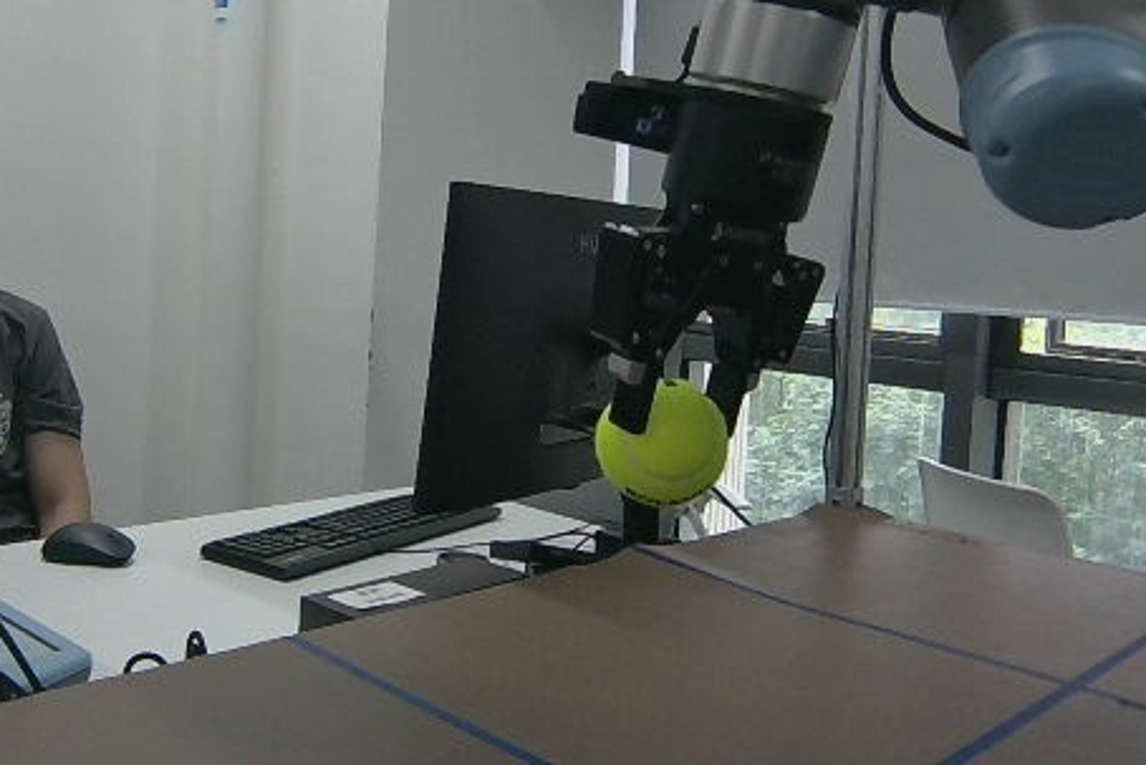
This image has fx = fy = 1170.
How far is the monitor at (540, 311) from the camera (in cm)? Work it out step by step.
True size ~ 31.4 cm
Endpoints: (518, 497), (554, 196)
Apparent size = sqrt((554 - 518)**2 + (497 - 196)**2) = 303 px
Depth = focal length * true size / apparent size = 1170 * 31.4 / 303 = 121.2 cm
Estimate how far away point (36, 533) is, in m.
1.652
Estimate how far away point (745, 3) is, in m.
0.552
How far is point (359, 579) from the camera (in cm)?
133.7
